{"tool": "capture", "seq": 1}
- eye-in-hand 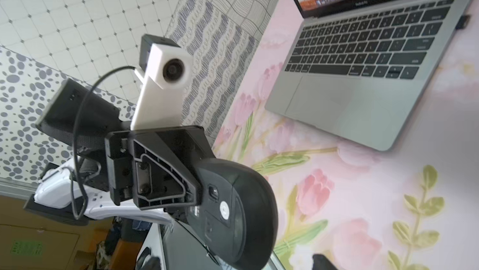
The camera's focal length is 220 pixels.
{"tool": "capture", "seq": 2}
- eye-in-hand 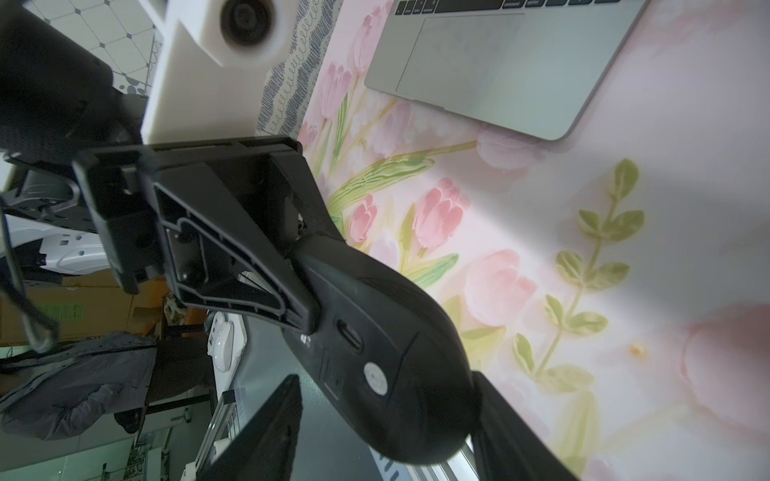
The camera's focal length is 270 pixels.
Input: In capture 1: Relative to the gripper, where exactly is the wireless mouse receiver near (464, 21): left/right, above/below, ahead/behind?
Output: 0.267 m right, 0.095 m up and 0.226 m forward, relative to the hand.
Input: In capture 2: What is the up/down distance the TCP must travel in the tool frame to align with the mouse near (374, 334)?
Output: Should be 0.024 m up.
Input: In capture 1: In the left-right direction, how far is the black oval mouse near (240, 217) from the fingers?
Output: I'd say 0.002 m right.
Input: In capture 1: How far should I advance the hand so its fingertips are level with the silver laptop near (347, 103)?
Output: 0.277 m more.
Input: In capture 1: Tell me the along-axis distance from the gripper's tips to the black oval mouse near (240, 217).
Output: Looks like 0.028 m.
